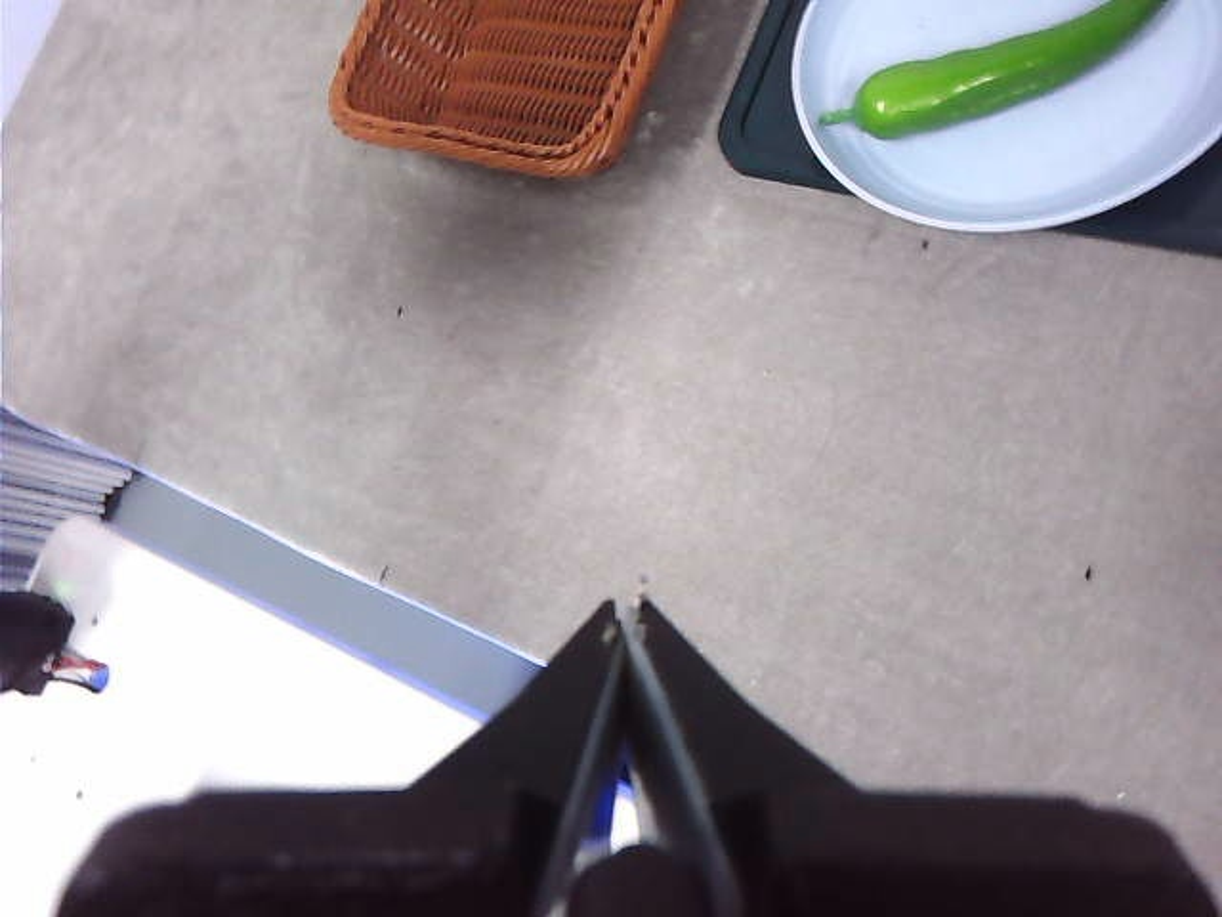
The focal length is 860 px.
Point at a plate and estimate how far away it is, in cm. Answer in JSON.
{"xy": [1062, 157], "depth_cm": 39.1}
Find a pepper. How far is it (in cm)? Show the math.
Pixel: (969, 85)
Edges: (988, 47), (1006, 107)
Size in pixels = √((1006 − 988)² + (107 − 47)²) = 63 px
Physical size ≈ 2.7 cm
Depth = focal length × physical size / size in pixels = 860 × 2.7 / 63 = 36.9 cm
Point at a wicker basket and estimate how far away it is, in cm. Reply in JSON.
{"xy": [503, 85], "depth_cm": 52.2}
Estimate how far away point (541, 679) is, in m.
0.101
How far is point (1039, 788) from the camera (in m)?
0.340
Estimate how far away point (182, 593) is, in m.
0.533
